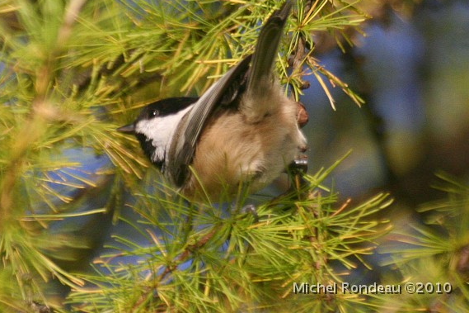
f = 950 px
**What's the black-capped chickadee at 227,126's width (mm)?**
approximately 60mm

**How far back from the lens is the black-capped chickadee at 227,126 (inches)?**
approximately 15.7in

